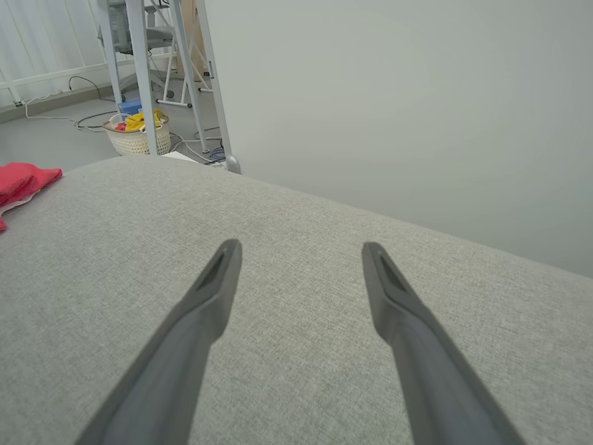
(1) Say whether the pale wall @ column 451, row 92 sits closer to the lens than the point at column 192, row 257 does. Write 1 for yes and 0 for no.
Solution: 0
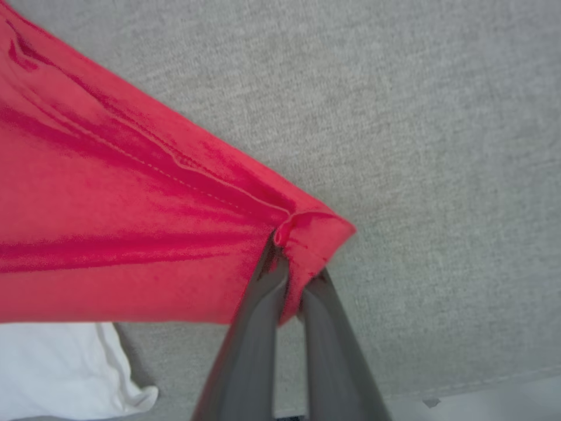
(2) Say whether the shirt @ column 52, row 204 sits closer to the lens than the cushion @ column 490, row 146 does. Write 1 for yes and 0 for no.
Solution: 0
